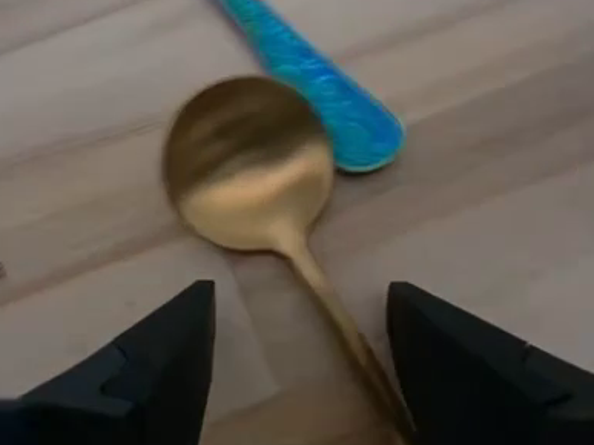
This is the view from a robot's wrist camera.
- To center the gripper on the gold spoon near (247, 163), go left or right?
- Left for the gold spoon near (247, 163).
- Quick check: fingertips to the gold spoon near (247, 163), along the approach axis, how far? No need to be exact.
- 0.01 meters.
